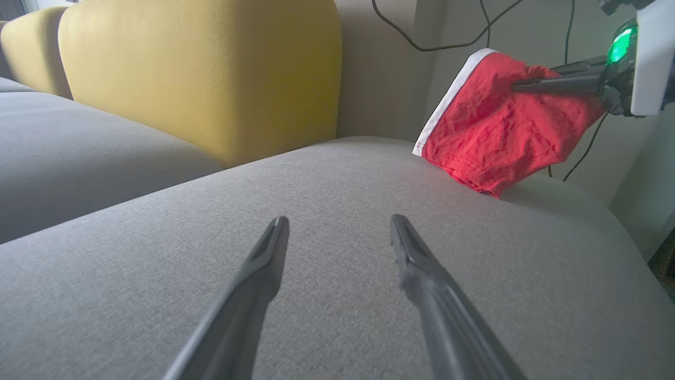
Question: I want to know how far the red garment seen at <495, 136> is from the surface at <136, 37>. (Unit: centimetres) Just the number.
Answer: 79.3

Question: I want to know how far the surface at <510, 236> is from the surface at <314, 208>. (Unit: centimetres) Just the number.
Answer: 18.4

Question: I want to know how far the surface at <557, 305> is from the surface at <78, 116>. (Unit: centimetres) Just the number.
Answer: 83.8

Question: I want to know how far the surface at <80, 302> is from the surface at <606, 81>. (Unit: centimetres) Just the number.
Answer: 43.0

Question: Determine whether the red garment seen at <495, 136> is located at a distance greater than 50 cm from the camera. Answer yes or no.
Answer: No

